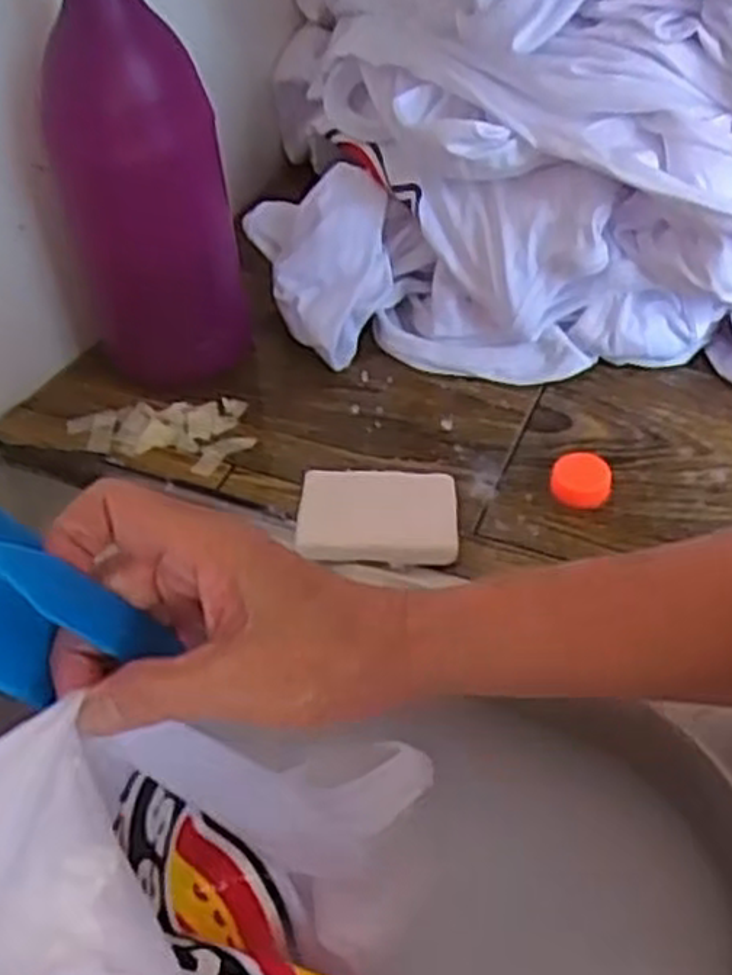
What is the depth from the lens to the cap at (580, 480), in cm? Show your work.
Opposite edges: (549, 480), (612, 480)
Real size across the view ~ 3.4 cm
Size in pixels = 612 - 549 = 63 px
Focal length ~ 1010 px
Distance from the camera = focal length * real size / size in pixels = 1010 * 3.4 / 63 = 54.5 cm
